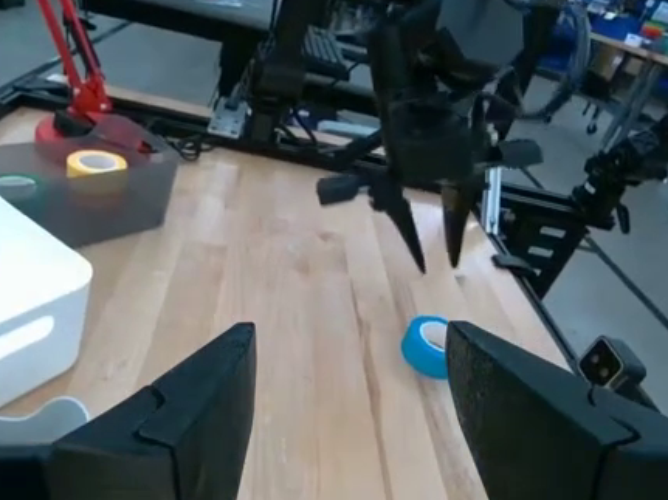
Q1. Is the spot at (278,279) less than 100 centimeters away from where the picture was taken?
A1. yes

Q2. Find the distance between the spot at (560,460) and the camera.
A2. Approximately 6.8 centimeters.

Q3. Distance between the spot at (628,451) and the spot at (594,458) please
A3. roughly 0.5 centimeters

